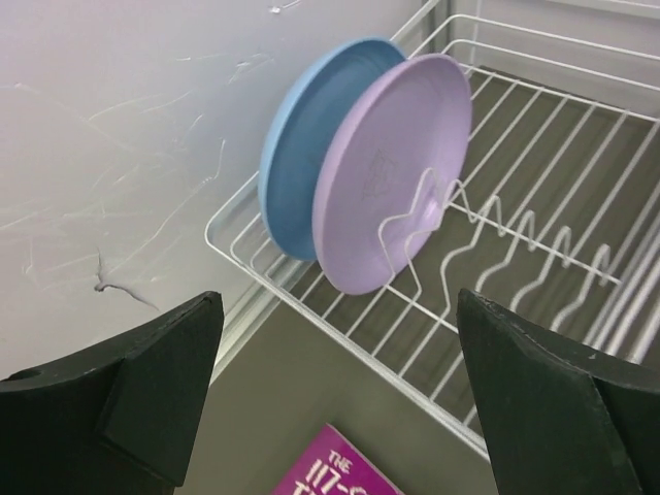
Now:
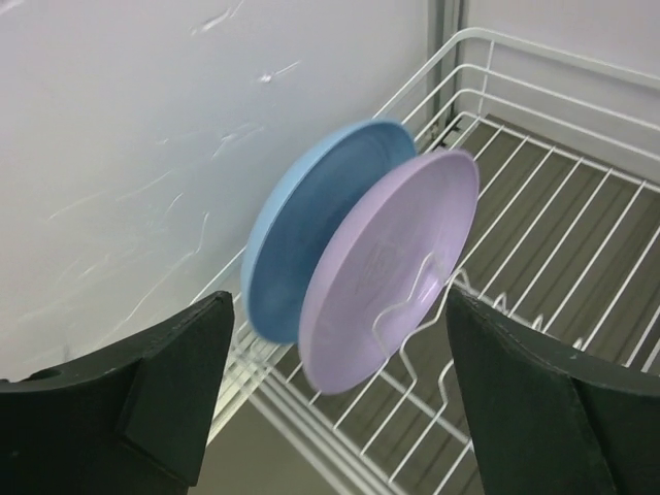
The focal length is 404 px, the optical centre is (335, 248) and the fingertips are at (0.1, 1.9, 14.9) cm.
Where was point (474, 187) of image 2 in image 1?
[467, 105]
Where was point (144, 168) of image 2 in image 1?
[170, 84]
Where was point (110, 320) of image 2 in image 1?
[139, 236]
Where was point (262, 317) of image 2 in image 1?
[282, 233]
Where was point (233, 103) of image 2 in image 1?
[247, 31]
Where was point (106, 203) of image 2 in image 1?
[137, 113]
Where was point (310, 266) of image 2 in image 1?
[315, 177]
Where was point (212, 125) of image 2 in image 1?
[229, 50]
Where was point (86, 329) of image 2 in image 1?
[117, 241]
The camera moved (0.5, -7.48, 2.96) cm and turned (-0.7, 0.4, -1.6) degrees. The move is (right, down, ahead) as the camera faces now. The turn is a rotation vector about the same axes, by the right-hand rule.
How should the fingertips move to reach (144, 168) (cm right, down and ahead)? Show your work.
In image 1: (170, 84)
Lens distortion: small
Without the rotation = (170, 84) rotated by (0.7, -0.4, 1.6) degrees = (171, 73)
Shift in y = 73 − 168 = -95 px
Pixels from centre = 73 − 248 = -175 px
Depth = (focal length × move down − pixels from centre × move ahead) ÷ shift = (404 × (-7.48) − (-175) × 2.96) ÷ (-95) = (-3021.92 − (-518)) ÷ (-95) = -2503.92 ÷ (-95) = 26.4 cm
Right of the camera = (x − centre x) × depth ÷ focal length = (144 − 335) × 26.4 ÷ 404 = -12.5 cm
Down from the camera = (y − centre y) × depth ÷ focal length = (168 − 248) × 26.4 ÷ 404 = -5.2 cm
From the fingertips = (right, down, depth) − fingertips = (-12.5, -5.2, 26.4) − (0.1, 1.9, 14.9) = (-12.6, -7.1, 11.5) cm
Is that point where the fingertips would close? no
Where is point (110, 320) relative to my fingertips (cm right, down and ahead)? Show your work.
In image 1: (139, 236)
Lens distortion: small
Without the rotation = (139, 236) rotated by (0.7, -0.4, 1.6) degrees = (136, 225)
Shift in y = 225 − 320 = -95 px
Pixels from centre = 225 − 248 = -23 px
Depth = (focal length × move down − pixels from centre × move ahead) ÷ shift = (404 × (-7.48) − (-23) × 2.96) ÷ (-95) = (-3021.92 − (-68.08)) ÷ (-95) = -2953.84 ÷ (-95) = 31.1 cm
Right of the camera ≈ -17.5 cm
Down from the camera ≈ 5.6 cm
From the fingertips = (right, down, depth) − fingertips = (-17.5, 5.6, 31.1) − (0.1, 1.9, 14.9) = (-17.6, 3.7, 16.2) cm
Is that point where the fingertips would close? no
